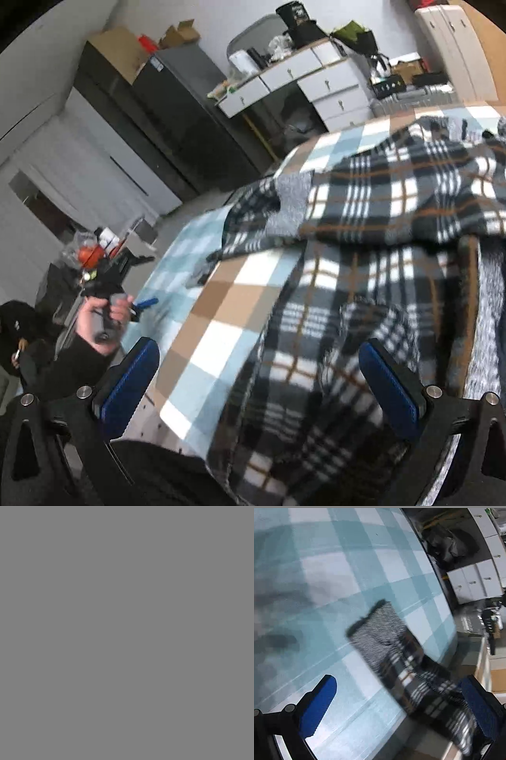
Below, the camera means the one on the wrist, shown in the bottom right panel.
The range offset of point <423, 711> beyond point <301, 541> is 3.1 in.
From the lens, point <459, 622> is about 41.0 in away.
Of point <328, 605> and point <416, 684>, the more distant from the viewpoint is point <416, 684>.
